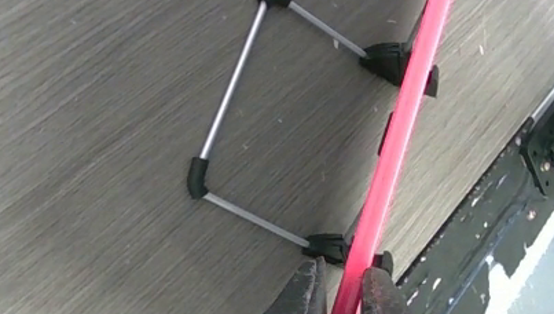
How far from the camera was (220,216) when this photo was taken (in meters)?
0.398

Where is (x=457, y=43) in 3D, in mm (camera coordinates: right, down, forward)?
(168, -105, 546)

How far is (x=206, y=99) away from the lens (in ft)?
1.302

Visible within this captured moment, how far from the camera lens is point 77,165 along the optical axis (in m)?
0.349

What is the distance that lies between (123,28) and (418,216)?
0.285 metres

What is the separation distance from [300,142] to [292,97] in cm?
3.3

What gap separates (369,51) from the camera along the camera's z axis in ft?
1.564

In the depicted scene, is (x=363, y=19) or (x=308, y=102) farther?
(x=363, y=19)

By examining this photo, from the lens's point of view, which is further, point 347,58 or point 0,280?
point 347,58

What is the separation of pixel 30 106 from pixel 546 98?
0.525 m

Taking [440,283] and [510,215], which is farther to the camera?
[510,215]

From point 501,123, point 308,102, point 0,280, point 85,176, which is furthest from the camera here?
point 501,123

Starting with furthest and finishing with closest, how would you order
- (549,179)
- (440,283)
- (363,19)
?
(549,179) > (440,283) > (363,19)

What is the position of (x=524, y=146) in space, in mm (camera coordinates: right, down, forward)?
(259, -11, 597)

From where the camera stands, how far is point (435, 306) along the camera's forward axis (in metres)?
0.516

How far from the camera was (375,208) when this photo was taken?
14.9cm

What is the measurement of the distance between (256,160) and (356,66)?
0.395 ft

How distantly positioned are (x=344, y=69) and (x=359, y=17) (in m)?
0.046

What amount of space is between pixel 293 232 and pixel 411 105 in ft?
0.924

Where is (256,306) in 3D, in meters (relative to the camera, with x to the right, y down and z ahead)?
(-0.013, 0.104, 0.410)

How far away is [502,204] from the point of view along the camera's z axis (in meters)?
0.579

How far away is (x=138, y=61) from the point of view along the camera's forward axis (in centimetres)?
37.2

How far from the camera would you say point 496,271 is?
566mm
